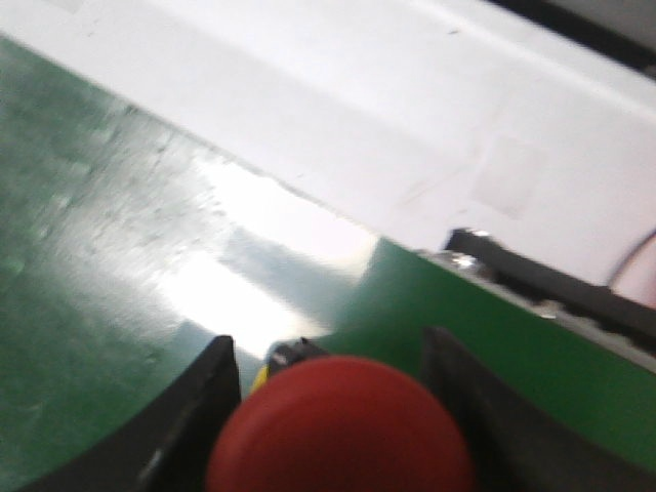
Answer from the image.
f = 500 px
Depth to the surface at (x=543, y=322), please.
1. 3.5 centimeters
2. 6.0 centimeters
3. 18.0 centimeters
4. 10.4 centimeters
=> 3
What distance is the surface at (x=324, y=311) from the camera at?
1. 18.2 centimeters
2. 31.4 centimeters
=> 1
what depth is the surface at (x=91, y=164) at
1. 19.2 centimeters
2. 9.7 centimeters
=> 1
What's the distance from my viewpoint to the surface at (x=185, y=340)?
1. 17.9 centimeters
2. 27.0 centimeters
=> 1
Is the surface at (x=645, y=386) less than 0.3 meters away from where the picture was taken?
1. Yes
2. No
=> 1
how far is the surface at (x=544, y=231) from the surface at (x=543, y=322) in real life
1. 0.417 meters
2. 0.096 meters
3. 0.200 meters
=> 2
